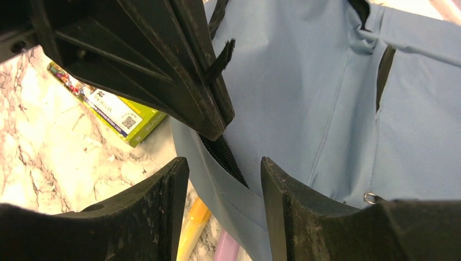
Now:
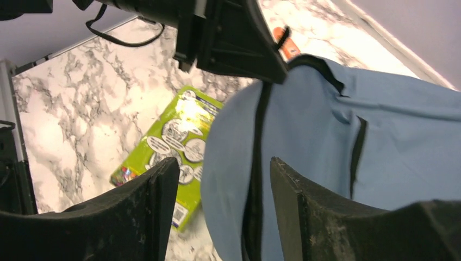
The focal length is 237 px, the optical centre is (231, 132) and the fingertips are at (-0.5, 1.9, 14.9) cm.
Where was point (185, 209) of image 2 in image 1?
[138, 117]
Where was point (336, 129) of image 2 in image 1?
[353, 60]
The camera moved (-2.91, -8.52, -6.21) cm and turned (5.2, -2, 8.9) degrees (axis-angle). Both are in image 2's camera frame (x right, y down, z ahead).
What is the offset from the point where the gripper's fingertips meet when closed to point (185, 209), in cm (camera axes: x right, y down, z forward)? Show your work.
Same point in image 1: (138, 117)
Lens distortion: small
With the camera's turn undone = (138, 117) rotated by (-5.2, 2, -8.9) degrees = (148, 152)
Parallax in y = 152 - 209 = -57 px
Pixels from centre = 152 - 132 = 20 px
Depth = (focal length * move down - pixels from centre * move ahead) / parallax = (237 * (-8.52) - 20 * (-6.21)) / (-57) = (-2019.24 - (-124.2)) / (-57) = -1895.04 / (-57) = 33.2 cm
Right of the camera ≈ -6.6 cm
Down from the camera ≈ 10.9 cm
From the fingertips = (right, down, depth) - fingertips = (-6.6, 10.9, 33.2) - (-0.5, 1.9, 14.9) = (-6.1, 9.0, 18.3) cm
Between the fingers? no
